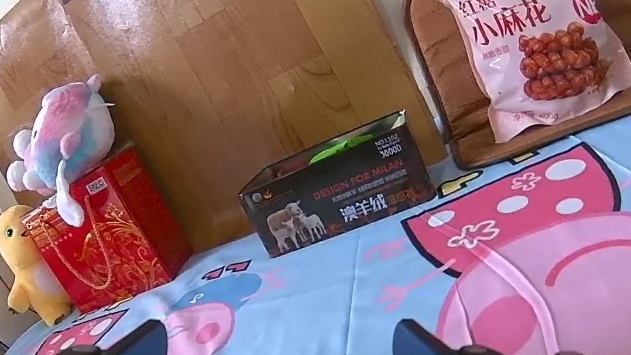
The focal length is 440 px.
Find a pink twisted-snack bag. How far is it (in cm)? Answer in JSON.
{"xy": [547, 60], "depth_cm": 39.0}
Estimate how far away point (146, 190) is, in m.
0.646
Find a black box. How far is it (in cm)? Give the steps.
Pixel: (316, 194)
Endpoints: (250, 221), (419, 153)
Span in the image = √((419 - 250)² + (221 - 153)²) = 182 px
Physical span ≈ 20.1 cm
Distance = focal length × physical span / span in the image = 440 × 20.1 / 182 = 48.6 cm
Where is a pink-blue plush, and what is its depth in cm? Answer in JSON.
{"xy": [69, 139], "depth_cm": 53.6}
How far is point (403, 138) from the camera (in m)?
0.420
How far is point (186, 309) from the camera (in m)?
0.485
